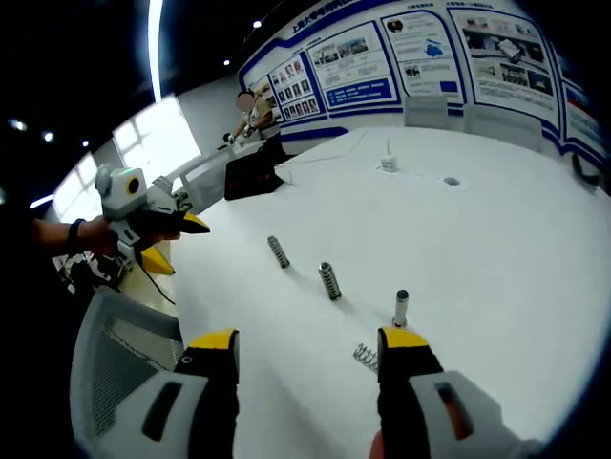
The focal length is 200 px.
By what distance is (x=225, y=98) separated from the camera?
3541 millimetres

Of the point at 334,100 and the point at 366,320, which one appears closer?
the point at 366,320

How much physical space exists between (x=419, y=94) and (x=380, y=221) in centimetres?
205.3

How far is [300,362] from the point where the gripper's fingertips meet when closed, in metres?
0.097

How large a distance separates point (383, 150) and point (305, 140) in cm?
308.7

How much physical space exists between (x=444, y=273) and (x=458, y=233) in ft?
0.287

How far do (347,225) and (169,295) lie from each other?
212.5 centimetres

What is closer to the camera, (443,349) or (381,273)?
(443,349)

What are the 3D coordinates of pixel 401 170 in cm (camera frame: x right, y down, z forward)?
(24.1, -17.3, 46.6)

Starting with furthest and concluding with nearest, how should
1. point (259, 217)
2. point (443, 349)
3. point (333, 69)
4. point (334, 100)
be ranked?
1. point (334, 100)
2. point (333, 69)
3. point (259, 217)
4. point (443, 349)

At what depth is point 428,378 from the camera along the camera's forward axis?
2.05 inches

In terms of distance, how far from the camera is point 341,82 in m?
2.006

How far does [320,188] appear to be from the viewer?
511mm

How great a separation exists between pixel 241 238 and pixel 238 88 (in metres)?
4.997

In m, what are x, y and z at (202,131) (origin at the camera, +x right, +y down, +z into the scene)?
(-2.333, -2.315, 3.529)

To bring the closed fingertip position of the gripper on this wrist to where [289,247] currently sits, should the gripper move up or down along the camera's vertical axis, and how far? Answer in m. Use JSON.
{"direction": "up", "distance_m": 0.044}

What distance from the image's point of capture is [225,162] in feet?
4.260

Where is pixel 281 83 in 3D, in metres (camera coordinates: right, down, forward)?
(-0.483, -2.654, 2.721)

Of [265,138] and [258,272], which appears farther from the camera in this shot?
[265,138]

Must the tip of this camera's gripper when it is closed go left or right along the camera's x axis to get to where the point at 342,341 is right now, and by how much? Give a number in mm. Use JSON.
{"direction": "right", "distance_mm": 32}

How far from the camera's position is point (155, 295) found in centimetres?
174.1

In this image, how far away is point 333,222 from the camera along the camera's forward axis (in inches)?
14.76

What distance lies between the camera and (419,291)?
20.8 centimetres

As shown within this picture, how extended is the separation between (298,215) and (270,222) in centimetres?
6.8

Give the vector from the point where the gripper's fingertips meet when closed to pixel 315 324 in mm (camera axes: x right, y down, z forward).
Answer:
(4, 42, 96)

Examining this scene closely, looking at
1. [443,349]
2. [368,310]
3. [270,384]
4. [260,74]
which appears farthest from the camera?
[260,74]

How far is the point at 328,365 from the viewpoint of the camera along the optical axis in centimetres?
17.6
